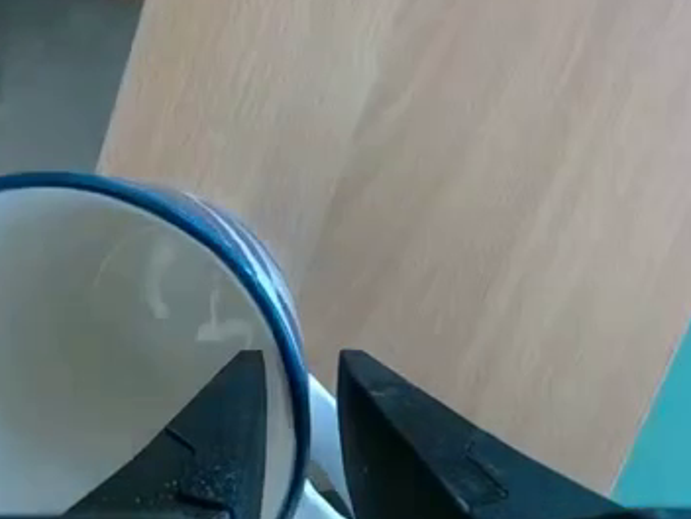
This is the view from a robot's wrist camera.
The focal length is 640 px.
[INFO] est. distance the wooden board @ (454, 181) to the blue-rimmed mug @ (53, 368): 13.5 centimetres.
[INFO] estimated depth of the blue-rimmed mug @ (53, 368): 13.4 centimetres.
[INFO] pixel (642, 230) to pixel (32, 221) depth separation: 10.4 centimetres.
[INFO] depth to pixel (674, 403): 37.6 centimetres.
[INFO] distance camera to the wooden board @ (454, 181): 21.2 centimetres.
